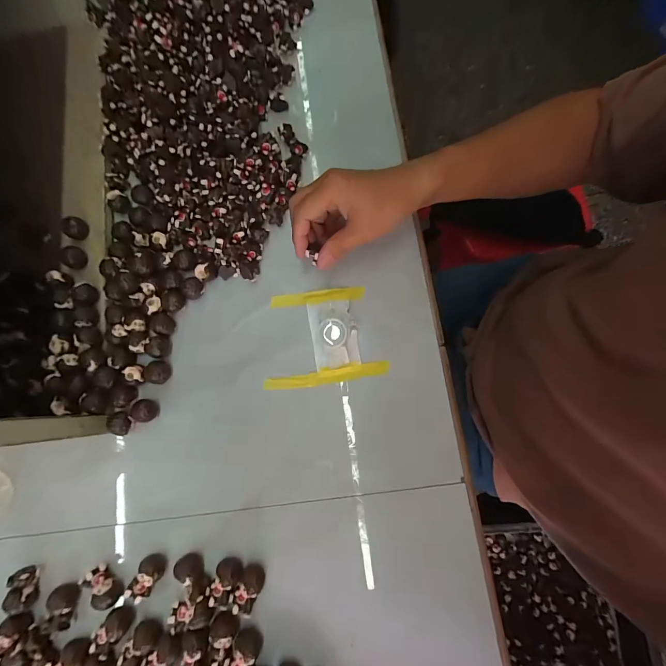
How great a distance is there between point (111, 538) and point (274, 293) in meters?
0.31

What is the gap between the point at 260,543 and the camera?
0.35 meters

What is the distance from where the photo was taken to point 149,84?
40.8 centimetres

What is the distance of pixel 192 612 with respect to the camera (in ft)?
1.05

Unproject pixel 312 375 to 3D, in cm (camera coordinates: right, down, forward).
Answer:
(-2.3, 4.7, 37.5)

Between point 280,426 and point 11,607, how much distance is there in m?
0.31

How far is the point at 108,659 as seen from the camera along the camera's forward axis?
12.66 inches

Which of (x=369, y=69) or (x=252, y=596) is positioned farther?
(x=369, y=69)

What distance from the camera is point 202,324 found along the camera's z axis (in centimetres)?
39.1

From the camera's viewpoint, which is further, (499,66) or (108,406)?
(499,66)

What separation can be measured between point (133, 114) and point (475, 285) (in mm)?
505

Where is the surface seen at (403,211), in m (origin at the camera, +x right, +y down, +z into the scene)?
(0.073, -0.126, 0.352)

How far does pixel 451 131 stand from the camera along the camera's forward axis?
1323 millimetres

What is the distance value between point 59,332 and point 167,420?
0.512 ft

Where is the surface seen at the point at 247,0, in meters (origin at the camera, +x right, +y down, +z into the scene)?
(-0.113, -0.440, 0.449)

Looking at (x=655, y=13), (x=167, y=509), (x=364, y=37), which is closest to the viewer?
(x=167, y=509)

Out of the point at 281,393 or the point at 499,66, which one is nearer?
the point at 281,393

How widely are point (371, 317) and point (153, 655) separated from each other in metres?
0.39

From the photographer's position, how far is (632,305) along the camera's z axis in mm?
265

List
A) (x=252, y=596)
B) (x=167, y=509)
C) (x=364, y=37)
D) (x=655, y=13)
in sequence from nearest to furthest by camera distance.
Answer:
(x=252, y=596)
(x=167, y=509)
(x=364, y=37)
(x=655, y=13)

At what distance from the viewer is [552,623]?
809mm

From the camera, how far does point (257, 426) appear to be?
367 mm

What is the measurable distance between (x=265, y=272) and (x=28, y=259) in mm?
286
